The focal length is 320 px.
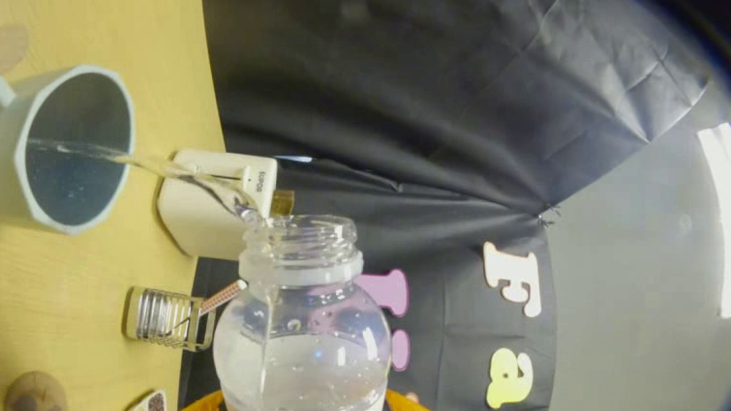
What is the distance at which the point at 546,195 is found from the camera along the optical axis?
1.364m

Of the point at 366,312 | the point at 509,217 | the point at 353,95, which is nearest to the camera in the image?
the point at 366,312

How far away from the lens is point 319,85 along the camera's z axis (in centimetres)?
94.5

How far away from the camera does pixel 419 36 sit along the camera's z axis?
77.8 centimetres

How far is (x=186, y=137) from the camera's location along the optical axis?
1.742ft

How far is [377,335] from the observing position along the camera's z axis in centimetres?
9.5

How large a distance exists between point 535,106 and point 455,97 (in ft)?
0.985

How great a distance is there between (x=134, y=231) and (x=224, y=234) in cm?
15.0

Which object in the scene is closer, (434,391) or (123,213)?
(123,213)

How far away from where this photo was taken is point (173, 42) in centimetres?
36.8

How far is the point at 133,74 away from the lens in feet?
0.907

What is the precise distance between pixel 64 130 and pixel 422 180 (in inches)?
50.82

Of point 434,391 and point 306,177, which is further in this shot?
point 306,177

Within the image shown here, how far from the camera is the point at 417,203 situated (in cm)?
129.2

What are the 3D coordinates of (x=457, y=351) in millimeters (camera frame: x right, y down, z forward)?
(323, 526, 910)

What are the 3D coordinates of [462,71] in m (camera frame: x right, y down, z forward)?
(0.312, -0.489, 0.875)

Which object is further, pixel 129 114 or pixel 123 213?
pixel 123 213

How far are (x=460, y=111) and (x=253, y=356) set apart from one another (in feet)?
3.591

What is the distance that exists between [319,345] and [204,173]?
43.9cm

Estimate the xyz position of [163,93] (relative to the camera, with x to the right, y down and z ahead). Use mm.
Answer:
(-284, -213, 380)

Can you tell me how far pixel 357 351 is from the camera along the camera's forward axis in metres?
0.088

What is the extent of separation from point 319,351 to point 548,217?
181.2cm

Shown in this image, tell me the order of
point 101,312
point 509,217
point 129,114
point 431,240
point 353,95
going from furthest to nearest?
point 509,217
point 431,240
point 353,95
point 101,312
point 129,114
